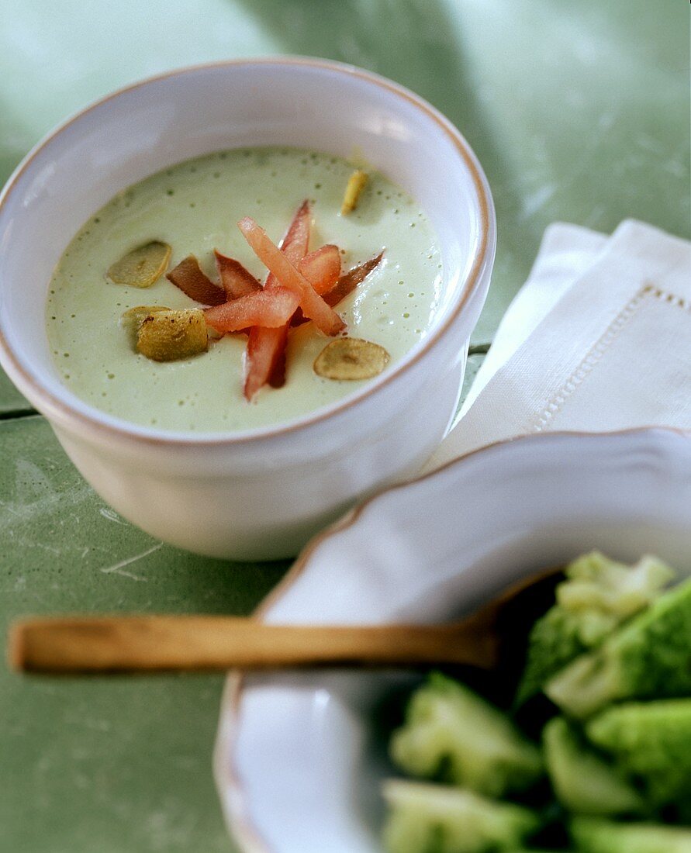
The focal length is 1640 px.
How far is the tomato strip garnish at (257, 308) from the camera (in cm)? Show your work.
Opposite edges: (204, 315), (298, 305)
Real size across the view ≈ 2.5 cm
Size in the image = √((298 − 204)² + (315 − 305)²) = 95 px
Depth = focal length × real size / size in the image = 1640 × 2.5 / 95 = 43.2 cm
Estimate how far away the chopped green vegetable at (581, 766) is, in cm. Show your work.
Opposite edges: (547, 724), (635, 812)
Real size across the view ≈ 2.7 cm
Size in the image = √((635 − 547)² + (812 − 724)²) = 124 px
Depth = focal length × real size / size in the image = 1640 × 2.7 / 124 = 35.7 cm
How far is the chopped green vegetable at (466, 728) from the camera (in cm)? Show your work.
Opposite edges: (406, 707), (542, 775)
Real size across the view ≈ 3.4 cm
Size in the image = √((542 − 406)² + (775 − 707)²) = 152 px
Depth = focal length × real size / size in the image = 1640 × 3.4 / 152 = 36.7 cm
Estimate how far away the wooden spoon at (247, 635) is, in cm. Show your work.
Opposite edges: (10, 656), (549, 604)
Real size across the view ≈ 12.0 cm
Size in the image = √((549 − 10)² + (656 − 604)²) = 542 px
Depth = focal length × real size / size in the image = 1640 × 12.0 / 542 = 36.3 cm
